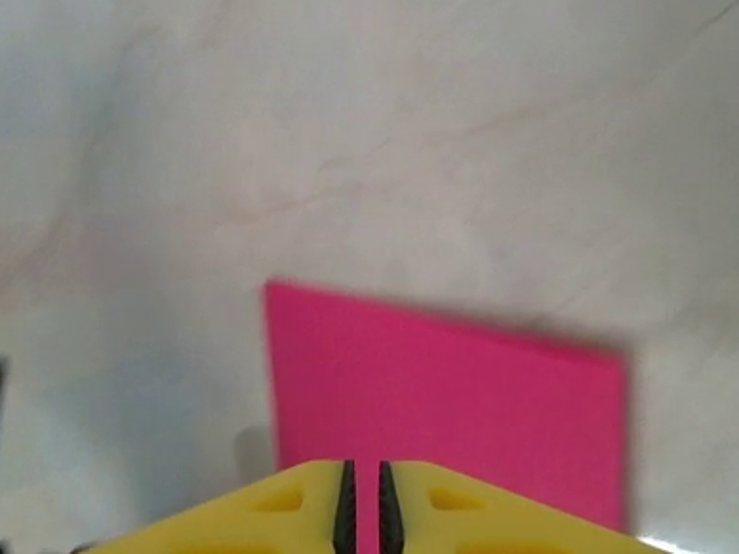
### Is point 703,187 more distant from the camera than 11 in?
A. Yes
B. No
B

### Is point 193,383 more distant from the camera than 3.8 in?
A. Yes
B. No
A

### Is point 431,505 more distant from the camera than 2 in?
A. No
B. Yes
B

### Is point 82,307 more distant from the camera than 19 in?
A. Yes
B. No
B

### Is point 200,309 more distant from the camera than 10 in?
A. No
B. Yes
A

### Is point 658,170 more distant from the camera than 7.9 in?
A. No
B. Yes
A

